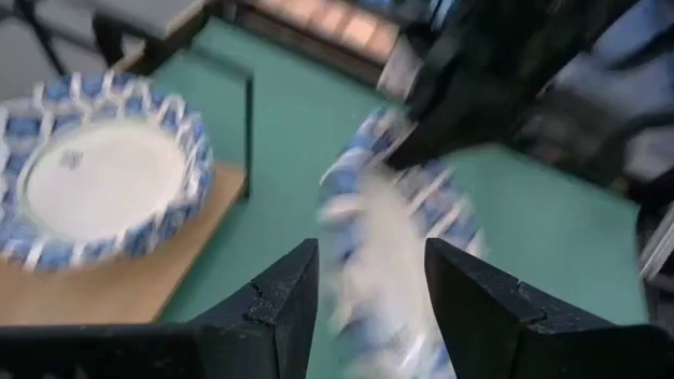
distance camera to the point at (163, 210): 268 millimeters
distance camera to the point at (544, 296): 68 millimeters
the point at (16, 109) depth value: 292 millimeters
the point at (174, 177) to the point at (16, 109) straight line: 134 millimeters
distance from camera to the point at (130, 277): 299 millimeters
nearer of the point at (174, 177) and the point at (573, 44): The point at (573, 44)
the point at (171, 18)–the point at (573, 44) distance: 548 millimeters
